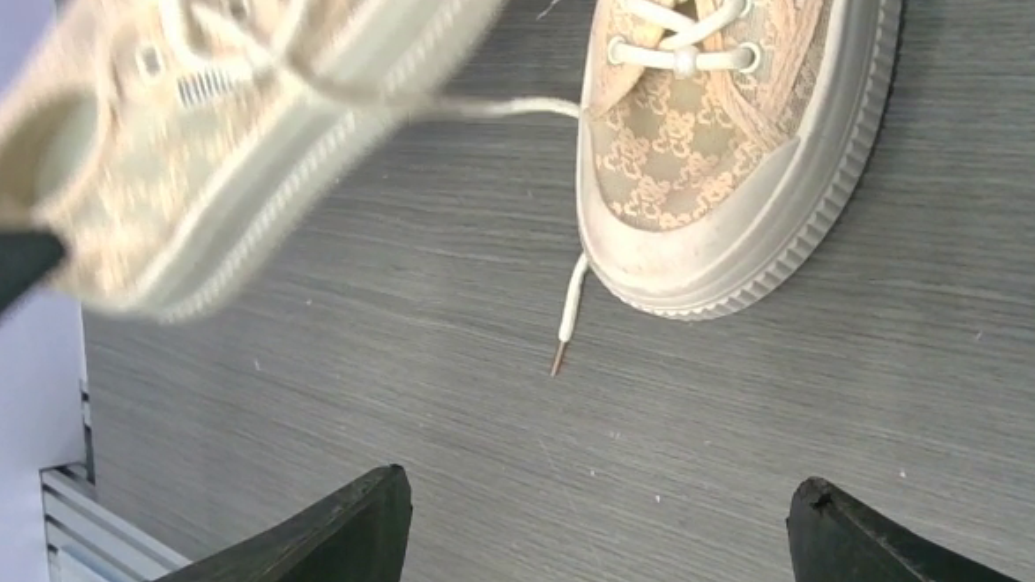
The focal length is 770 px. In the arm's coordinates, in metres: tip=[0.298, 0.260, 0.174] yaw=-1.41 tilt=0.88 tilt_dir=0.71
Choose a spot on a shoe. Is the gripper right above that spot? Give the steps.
Shoe: at (743, 53)
Spot straight below the gripper: (834, 390)
Gap right in the picture ≈ -0.015 m
Gap up in the picture ≈ 0.108 m
Picture right, in the arm's axes = (cos(yaw), sin(yaw)) = (cos(-1.41), sin(-1.41)) = (0.160, -0.987)
Picture up, in the arm's axes = (-sin(yaw), cos(yaw)) = (0.987, 0.160)
Move = gap right * picture right + gap up * picture up = -0.015 * (0.160, -0.987) + 0.108 * (0.987, 0.160) = (0.104, 0.032) m
Target = tip + move = (0.298, 0.260) + (0.104, 0.032) = (0.402, 0.292) m
Distance to move = sqrt(0.104^2 + 0.032^2) = 0.109 m
Lined up (within 0.02 m)? 0.109 >= 0.02, so no
